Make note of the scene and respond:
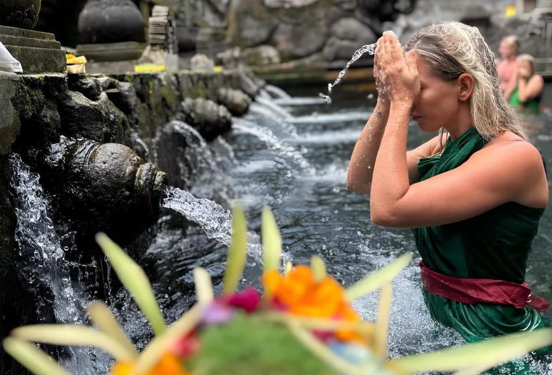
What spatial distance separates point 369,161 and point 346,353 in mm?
1560

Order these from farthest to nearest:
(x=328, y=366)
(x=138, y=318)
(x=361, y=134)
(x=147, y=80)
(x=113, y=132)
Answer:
(x=147, y=80) → (x=113, y=132) → (x=138, y=318) → (x=361, y=134) → (x=328, y=366)

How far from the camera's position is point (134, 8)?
243 inches

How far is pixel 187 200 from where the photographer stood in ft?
9.31

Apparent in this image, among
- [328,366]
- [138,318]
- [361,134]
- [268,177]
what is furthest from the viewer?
[268,177]

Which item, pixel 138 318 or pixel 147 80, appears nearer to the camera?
pixel 138 318

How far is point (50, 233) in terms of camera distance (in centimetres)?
228

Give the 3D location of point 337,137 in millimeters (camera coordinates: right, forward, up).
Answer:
(931, 8046, 760)

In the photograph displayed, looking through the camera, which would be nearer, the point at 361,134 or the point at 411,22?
the point at 361,134

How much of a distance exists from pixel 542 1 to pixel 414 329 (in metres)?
21.2

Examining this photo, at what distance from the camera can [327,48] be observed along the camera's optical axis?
19.8 meters

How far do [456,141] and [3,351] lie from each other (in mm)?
1784

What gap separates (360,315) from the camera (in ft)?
6.96

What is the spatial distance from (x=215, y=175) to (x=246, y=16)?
1565 cm

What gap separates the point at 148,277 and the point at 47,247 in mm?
905

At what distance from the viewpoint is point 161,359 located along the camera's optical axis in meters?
0.61

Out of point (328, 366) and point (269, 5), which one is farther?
point (269, 5)

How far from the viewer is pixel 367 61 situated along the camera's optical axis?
18326 millimetres

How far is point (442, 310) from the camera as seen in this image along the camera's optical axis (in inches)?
77.3

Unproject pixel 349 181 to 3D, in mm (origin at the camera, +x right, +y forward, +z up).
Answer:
(308, 2228, 24)

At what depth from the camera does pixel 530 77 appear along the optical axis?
8.96m

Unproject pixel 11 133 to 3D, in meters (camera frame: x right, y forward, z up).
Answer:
(-1.06, 2.13, 0.22)

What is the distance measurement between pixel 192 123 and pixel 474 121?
4.72m
